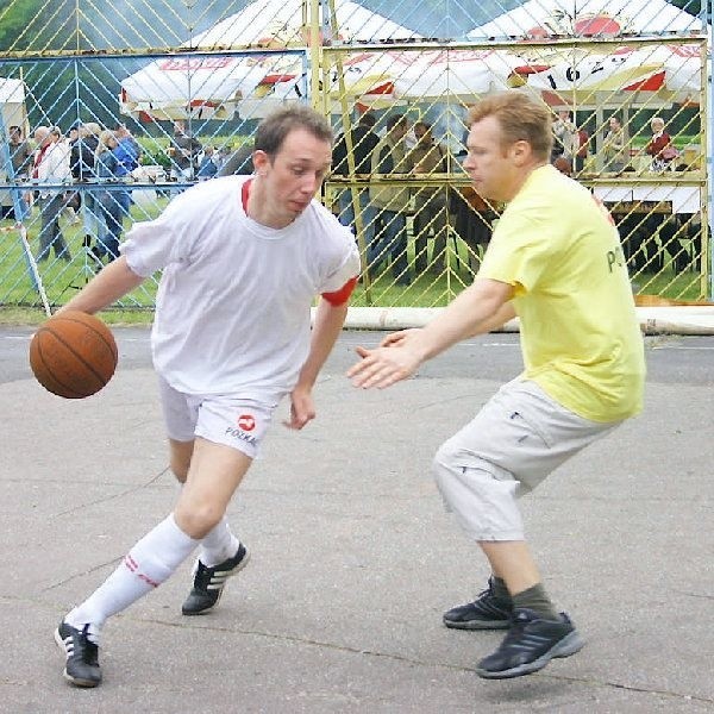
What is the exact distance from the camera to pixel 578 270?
14.9 ft

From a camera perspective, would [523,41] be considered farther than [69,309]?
Yes

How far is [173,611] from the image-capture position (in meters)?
5.43

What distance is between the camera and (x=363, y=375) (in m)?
4.14

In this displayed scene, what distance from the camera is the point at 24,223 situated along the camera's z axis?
16.4m

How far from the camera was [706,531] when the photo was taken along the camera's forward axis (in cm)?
644

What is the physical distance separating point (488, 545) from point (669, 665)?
2.28 ft

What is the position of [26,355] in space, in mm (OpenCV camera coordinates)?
(-2643, -14, 12344)

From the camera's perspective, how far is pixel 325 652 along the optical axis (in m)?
4.94

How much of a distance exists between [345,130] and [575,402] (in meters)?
10.1

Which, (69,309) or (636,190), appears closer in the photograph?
(69,309)

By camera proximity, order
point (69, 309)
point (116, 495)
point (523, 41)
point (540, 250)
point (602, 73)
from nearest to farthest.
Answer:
point (540, 250) → point (69, 309) → point (116, 495) → point (523, 41) → point (602, 73)

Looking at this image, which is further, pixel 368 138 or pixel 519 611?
pixel 368 138

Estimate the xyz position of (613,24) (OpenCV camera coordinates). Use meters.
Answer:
(2.42, -3.13, 14.53)

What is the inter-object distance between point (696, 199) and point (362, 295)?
3789mm

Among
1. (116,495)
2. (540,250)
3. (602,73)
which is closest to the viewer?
(540,250)

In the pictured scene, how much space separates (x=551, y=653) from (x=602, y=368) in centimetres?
86

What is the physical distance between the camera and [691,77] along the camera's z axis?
1644 cm

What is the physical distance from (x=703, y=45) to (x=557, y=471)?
24.2ft

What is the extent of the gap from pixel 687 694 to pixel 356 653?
3.47 feet

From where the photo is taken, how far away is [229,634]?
516cm

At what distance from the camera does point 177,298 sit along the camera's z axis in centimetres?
502

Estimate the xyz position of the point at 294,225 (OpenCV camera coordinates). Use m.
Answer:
(-0.20, -0.42, 4.92)
